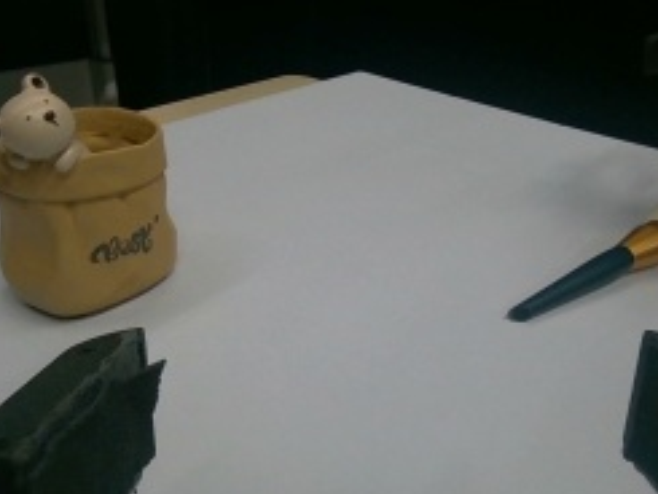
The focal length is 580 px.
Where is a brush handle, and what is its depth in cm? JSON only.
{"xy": [608, 264], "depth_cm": 32.7}
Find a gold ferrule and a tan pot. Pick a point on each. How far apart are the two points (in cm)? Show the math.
Gold ferrule: at (656, 240), depth ≈ 34.5 cm
Tan pot: at (87, 232), depth ≈ 25.6 cm
Offset in the image plane ≈ 30.1 cm
Depth offset = 34.5 - 25.6 = 8.9 cm
Total distance = sqrt(offset in the image plane^2 + depth offset^2) = sqrt(30.1^2 + 8.9^2) = 31.4 cm
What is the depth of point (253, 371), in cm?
25.9
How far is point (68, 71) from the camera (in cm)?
173.1
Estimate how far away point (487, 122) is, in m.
0.578
